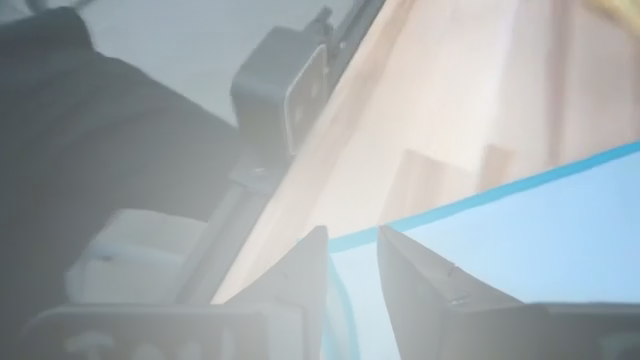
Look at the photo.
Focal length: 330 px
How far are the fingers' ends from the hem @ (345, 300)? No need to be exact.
~5 centimetres.
